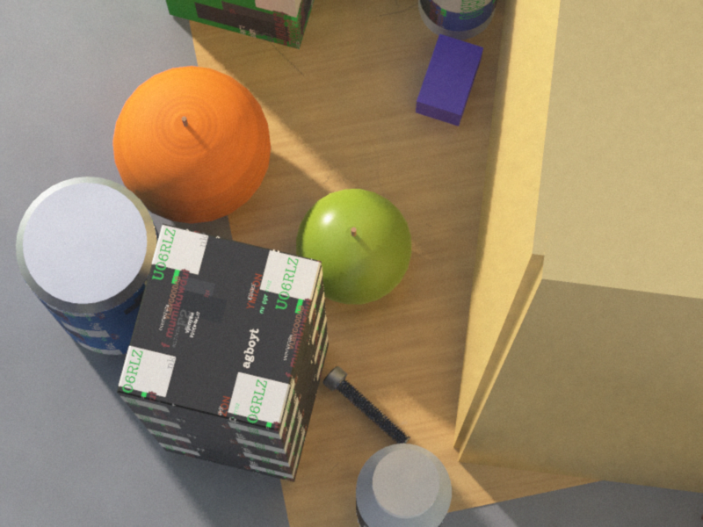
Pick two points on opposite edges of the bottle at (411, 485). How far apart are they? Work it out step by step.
Real size: about 4.4 cm
Endpoints: (356, 485), (451, 485)
Size in the image = 451 - 356 = 95 px
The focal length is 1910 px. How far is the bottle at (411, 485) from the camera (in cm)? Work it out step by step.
Depth = focal length * real size / size in the image = 1910 * 4.4 / 95 = 88.5 cm
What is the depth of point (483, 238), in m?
0.928
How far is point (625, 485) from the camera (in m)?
0.986
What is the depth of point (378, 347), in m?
1.002
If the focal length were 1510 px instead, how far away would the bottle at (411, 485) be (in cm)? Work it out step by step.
Depth = focal length * real size / size in the image = 1510 * 4.4 / 95 = 69.9 cm
